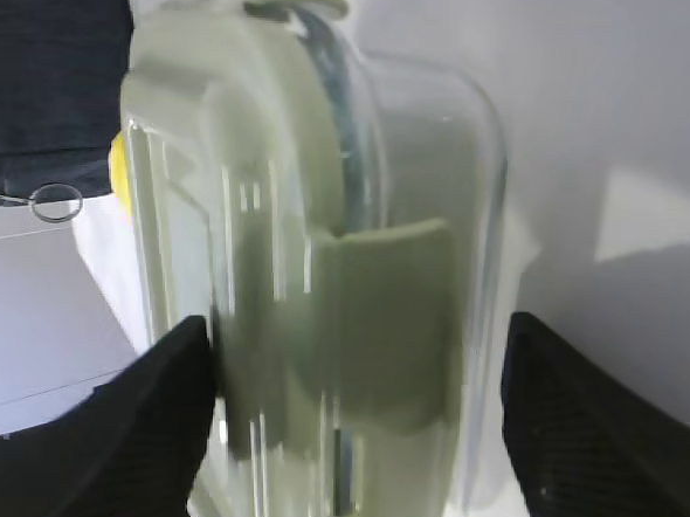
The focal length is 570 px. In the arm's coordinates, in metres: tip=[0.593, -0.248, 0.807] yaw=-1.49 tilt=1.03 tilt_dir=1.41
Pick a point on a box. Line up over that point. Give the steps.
Box: pixel (324, 323)
Going straight down, the gripper lands at: (356, 353)
Error right in the picture ≈ 0.023 m, after correcting for the viewing angle (in raw pixels, the point is left of the landing spot)
Error up in the picture ≈ 0.018 m
Picture right, in the arm's axes = (cos(yaw), sin(yaw)) = (cos(-1.49), sin(-1.49)) = (0.081, -0.997)
Picture up, in the arm's axes = (-sin(yaw), cos(yaw)) = (0.997, 0.081)
Move = error right * picture right + error up * picture up = 0.023 * (0.081, -0.997) + 0.018 * (0.997, 0.081) = (0.020, -0.021) m
Goal = tip + move = (0.593, -0.248) + (0.020, -0.021) = (0.613, -0.269) m
Length of the move = sqrt(0.020^2 + (-0.021)^2) = 0.029 m
Already lined up (within 0.02 m)? 0.029 >= 0.02, so no
